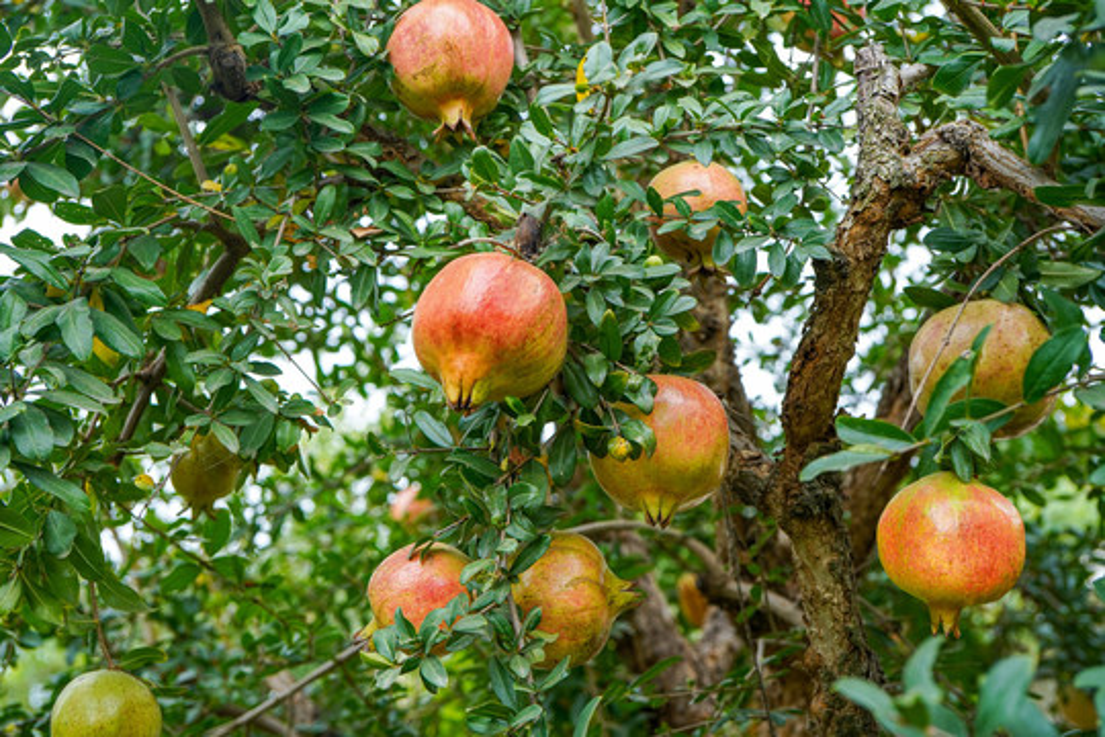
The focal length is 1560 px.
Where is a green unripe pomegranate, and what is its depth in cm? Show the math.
Location: (991, 357)
Endpoints: (919, 330), (1054, 398)
Span in pixels = sqrt((1054 - 919)**2 + (398 - 330)**2) = 151 px
Physical span ~ 9.6 cm
Depth = focal length * physical span / span in pixels = 1560 * 9.6 / 151 = 99.2 cm
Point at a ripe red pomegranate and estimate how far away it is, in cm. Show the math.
Location: (490, 330)
Endpoints: (418, 359), (563, 299)
Span in pixels = sqrt((563 - 418)**2 + (359 - 299)**2) = 157 px
Physical span ~ 8.8 cm
Depth = focal length * physical span / span in pixels = 1560 * 8.8 / 157 = 87.4 cm
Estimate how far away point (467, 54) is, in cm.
104.6
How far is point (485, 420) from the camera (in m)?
0.961
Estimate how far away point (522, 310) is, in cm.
87.0
